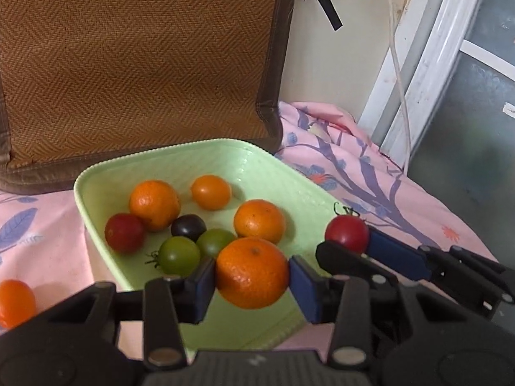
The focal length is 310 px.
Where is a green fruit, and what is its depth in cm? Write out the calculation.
Pixel: (213, 240)
Edge pixels: (201, 253), (225, 230)
Apparent size = sqrt((225 - 201)^2 + (253 - 230)^2) = 33 px
True size ≈ 2.3 cm
Depth = focal length * true size / apparent size = 310 * 2.3 / 33 = 21.6 cm
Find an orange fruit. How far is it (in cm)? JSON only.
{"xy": [252, 270], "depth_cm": 13.2}
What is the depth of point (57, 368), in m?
0.048
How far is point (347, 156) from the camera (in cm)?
42.1
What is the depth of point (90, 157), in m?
0.280
